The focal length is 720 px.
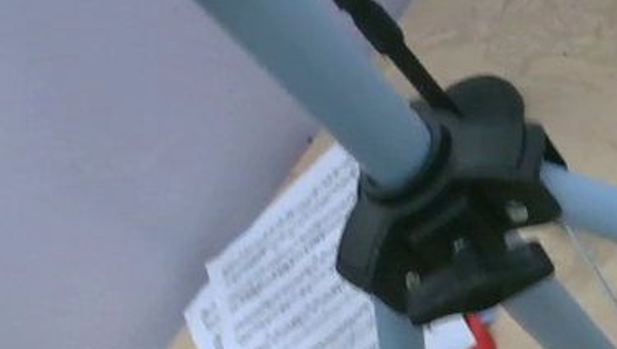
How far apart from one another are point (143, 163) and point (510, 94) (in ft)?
1.160

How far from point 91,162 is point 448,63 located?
1.155 ft

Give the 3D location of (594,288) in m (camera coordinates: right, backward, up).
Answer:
(0.180, -0.436, -0.072)

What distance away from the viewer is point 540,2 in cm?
66.0

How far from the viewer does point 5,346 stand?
2.183 feet

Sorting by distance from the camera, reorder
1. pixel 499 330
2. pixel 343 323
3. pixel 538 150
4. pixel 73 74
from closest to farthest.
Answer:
pixel 538 150
pixel 499 330
pixel 343 323
pixel 73 74

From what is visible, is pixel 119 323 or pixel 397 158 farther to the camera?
pixel 119 323

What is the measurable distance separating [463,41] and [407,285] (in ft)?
1.850

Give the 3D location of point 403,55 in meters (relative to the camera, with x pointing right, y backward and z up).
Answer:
(0.074, -0.562, 0.091)

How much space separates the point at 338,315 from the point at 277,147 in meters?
0.262

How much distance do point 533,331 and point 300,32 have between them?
0.133 m

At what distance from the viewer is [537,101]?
581 mm

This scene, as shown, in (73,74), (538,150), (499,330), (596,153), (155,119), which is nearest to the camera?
(538,150)

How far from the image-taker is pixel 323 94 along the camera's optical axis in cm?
16.4

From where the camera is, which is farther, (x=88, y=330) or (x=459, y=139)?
(x=88, y=330)

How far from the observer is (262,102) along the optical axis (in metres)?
0.772

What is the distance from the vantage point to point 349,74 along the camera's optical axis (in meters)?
0.165

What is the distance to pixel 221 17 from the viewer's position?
154mm

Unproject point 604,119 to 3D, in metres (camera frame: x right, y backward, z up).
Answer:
(0.217, -0.520, 0.040)

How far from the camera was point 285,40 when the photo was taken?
157 millimetres

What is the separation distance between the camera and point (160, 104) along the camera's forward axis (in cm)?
71.6

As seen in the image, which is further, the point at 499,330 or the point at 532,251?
the point at 499,330

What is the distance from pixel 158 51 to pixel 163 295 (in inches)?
9.60
